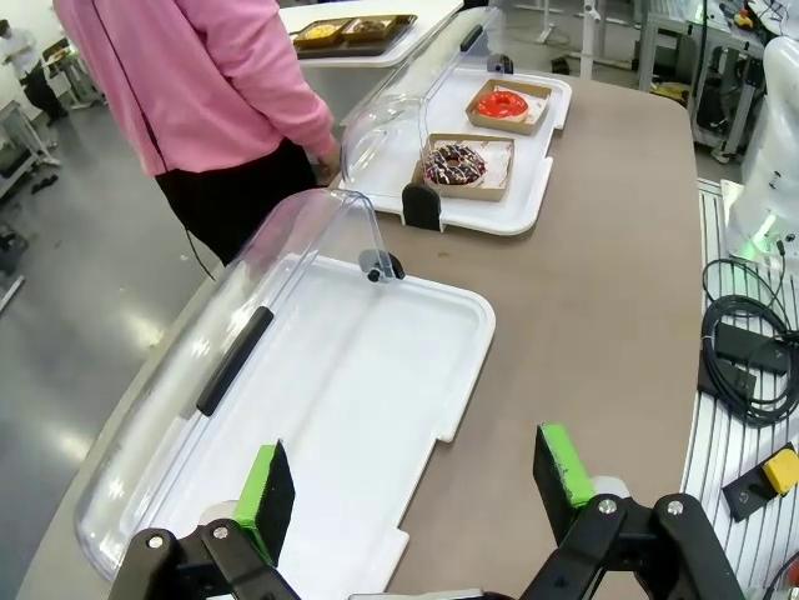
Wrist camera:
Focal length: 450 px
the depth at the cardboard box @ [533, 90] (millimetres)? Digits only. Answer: 784
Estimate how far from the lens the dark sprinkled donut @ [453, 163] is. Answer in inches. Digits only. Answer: 25.8
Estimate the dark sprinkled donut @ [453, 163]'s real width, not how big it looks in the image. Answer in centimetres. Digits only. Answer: 9.3
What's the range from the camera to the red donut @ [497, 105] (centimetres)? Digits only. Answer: 73.5
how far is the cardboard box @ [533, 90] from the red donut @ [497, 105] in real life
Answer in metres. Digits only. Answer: 0.119
